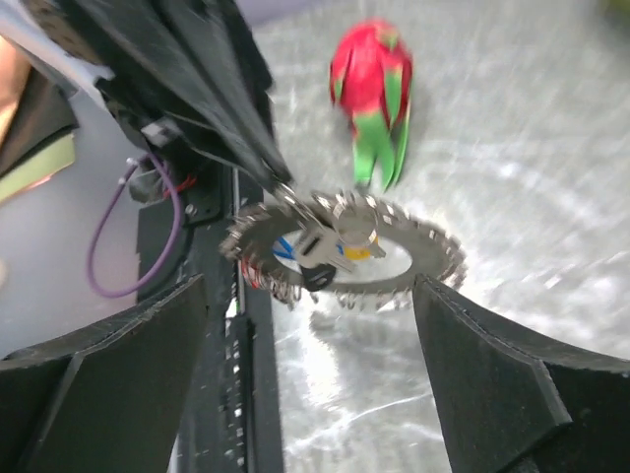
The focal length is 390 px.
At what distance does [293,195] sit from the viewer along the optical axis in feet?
0.580

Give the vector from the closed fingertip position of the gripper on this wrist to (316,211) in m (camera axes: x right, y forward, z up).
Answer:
(0.003, 0.034, 0.029)

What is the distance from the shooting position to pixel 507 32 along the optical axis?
0.481 metres

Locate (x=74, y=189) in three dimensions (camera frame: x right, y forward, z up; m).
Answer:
(-0.353, 0.547, 0.064)

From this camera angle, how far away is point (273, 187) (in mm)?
171

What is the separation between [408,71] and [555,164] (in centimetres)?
17.6

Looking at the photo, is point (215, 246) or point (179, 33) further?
point (215, 246)

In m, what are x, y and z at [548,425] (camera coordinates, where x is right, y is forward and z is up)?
(0.036, 0.060, -0.030)

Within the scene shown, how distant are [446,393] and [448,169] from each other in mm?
335

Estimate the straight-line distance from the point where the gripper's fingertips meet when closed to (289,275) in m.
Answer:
0.112

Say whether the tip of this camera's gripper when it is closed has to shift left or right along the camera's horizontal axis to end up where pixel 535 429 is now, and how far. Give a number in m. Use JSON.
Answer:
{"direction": "right", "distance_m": 0.041}

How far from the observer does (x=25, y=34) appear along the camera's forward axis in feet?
1.190

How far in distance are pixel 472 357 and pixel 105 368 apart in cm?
8.1

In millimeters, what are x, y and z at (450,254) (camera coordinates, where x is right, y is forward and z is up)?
(71, 213, -11)

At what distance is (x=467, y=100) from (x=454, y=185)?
120 millimetres

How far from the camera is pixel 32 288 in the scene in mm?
479

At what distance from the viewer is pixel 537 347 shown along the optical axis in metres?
0.078

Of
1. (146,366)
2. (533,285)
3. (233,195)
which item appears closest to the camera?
(146,366)

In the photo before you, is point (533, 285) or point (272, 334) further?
point (272, 334)

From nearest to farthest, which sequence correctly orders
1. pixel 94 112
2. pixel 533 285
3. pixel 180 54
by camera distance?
1. pixel 180 54
2. pixel 533 285
3. pixel 94 112

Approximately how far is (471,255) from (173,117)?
28.1 centimetres

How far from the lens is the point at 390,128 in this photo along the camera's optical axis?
0.420 meters

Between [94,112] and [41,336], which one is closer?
[41,336]

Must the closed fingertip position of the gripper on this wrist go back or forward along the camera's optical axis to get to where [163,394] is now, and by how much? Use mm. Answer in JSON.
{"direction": "back", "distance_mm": 40}

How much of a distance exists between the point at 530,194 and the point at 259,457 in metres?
0.346

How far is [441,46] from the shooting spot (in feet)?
1.633

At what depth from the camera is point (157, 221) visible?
1.554ft
